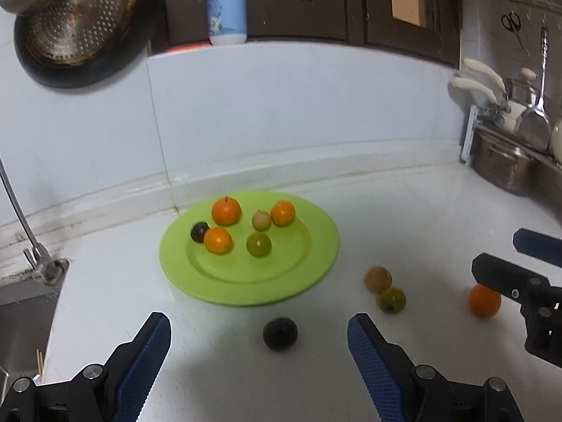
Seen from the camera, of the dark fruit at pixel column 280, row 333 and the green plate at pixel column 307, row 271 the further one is the green plate.
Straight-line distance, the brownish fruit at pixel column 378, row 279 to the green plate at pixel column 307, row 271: 7 cm.
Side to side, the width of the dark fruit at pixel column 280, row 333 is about 3 cm.
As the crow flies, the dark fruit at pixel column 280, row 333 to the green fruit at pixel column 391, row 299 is 11 cm.
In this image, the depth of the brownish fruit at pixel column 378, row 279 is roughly 26 cm.
